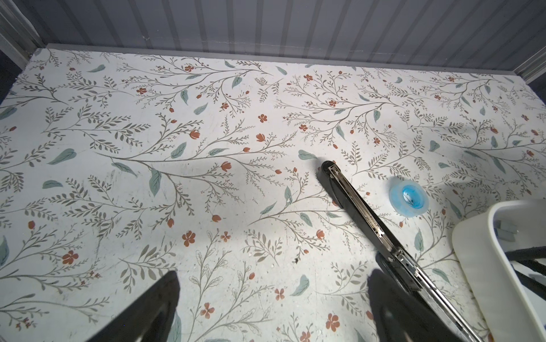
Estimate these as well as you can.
> Quick one: depth of the blue tape roll, in metres? Number only.
0.305
> Let's figure out how wide the blue tape roll is. Report lengths in metres. Number only.
0.055
